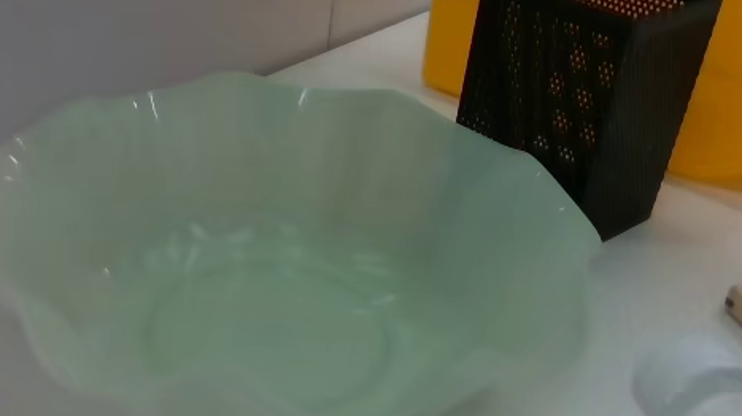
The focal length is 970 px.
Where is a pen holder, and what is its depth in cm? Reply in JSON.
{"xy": [591, 42], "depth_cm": 37.2}
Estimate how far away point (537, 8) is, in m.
0.385
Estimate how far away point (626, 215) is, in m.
0.439
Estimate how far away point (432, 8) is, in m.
0.542
